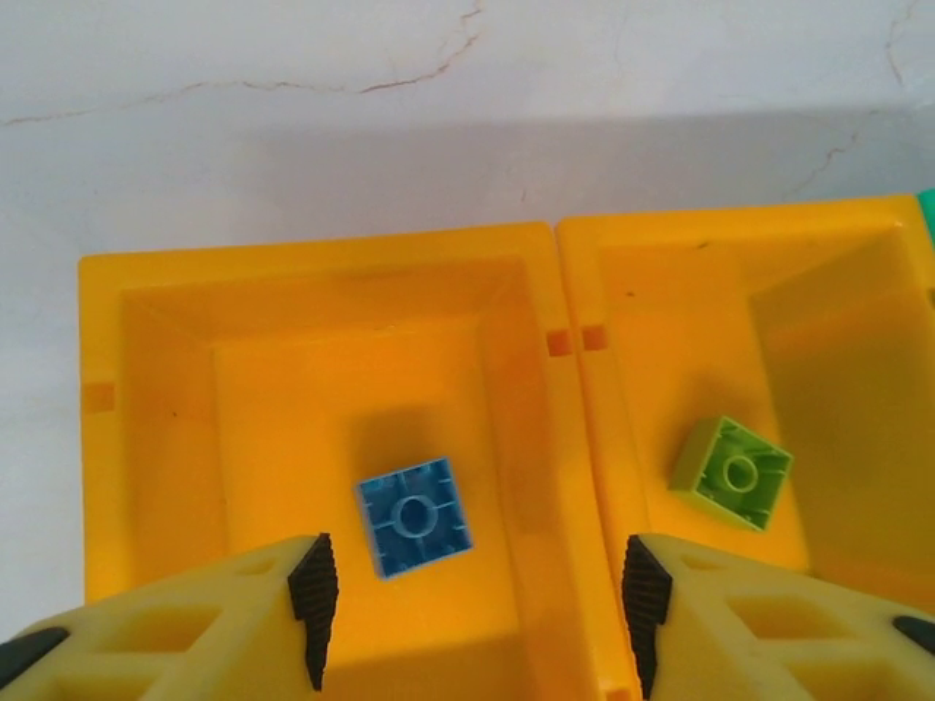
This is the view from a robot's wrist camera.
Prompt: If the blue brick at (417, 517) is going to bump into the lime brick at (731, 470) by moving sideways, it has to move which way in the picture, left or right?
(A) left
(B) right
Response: B

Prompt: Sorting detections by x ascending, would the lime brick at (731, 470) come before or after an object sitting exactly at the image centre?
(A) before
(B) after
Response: B

